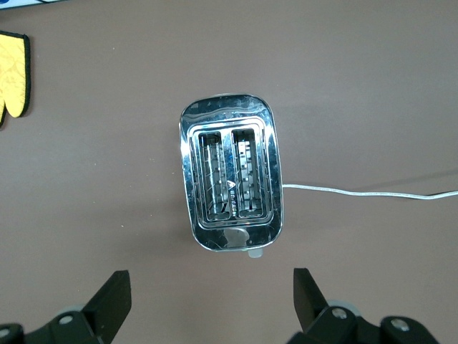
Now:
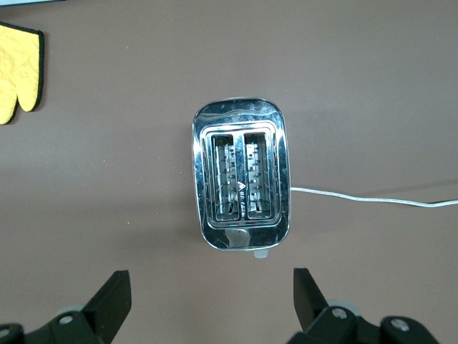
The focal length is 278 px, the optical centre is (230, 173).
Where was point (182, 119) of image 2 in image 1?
[173, 119]
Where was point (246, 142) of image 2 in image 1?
[237, 140]
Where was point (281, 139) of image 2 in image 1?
[271, 135]
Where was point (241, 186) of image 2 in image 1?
[231, 185]
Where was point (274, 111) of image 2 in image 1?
[262, 107]
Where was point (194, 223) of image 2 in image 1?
[187, 224]
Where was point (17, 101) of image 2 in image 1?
[5, 107]
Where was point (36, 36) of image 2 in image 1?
[21, 40]
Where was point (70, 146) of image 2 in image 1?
[60, 151]
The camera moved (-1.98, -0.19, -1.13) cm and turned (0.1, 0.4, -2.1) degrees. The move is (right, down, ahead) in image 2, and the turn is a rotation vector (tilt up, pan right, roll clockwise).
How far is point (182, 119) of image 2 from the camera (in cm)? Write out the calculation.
Match in image 1: (173, 119)
Lens distortion: small
Without the rotation = (173, 119) rotated by (-0.1, -0.4, 2.1) degrees = (173, 117)
Parallax in x = 173 - 182 = -9 px, too small to triangulate
Depth ~ 62.6 cm
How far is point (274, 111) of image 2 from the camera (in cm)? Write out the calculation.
Match in image 1: (262, 107)
Lens distortion: small
Without the rotation = (262, 107) rotated by (-0.1, -0.4, 2.1) degrees = (262, 109)
Parallax in x = 262 - 274 = -12 px
Pixels from centre = 262 - 230 = 32 px
Depth = (focal length * move right - pixels from centre * move ahead) / parallax = (278 * (-1.98) - 32 * (-1.13)) / (-12) = (-550.44 - (-36.16)) / (-12) = -514.28 / (-12) = 42.9 cm
